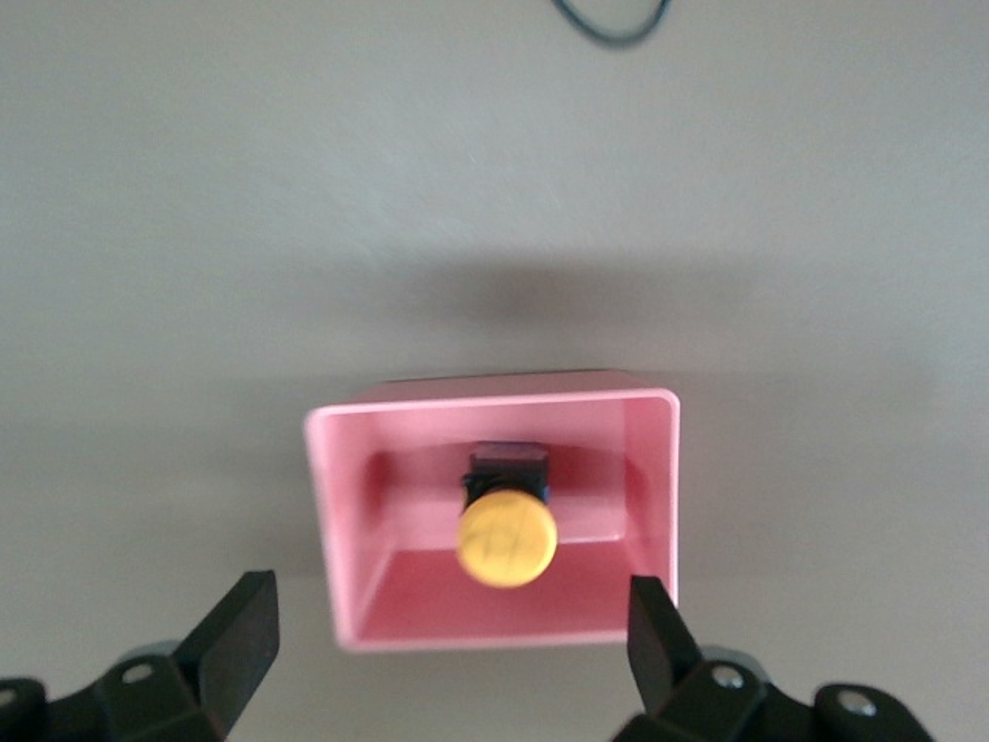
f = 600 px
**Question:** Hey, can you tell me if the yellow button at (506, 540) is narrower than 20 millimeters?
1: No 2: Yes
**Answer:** 1

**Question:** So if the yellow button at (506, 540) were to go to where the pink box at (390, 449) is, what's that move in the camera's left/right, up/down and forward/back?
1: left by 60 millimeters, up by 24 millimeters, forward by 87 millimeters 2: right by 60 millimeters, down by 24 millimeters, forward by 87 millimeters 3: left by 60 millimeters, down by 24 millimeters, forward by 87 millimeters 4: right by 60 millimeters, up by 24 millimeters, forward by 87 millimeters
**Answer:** 1

